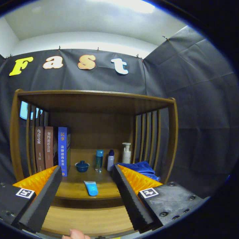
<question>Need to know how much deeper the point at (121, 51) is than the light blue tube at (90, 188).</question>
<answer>Around 92.1cm deeper.</answer>
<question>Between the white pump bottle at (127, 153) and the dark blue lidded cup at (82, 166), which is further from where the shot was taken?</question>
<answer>Looks like the white pump bottle.</answer>
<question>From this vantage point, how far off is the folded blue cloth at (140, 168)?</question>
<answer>Depth: 42.9cm.</answer>
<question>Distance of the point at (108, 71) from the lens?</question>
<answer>Roughly 109.6cm from the viewpoint.</answer>
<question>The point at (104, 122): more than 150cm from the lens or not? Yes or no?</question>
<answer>no</answer>
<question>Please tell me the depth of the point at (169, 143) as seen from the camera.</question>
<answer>The camera is 36.8cm from the point at (169, 143).</answer>
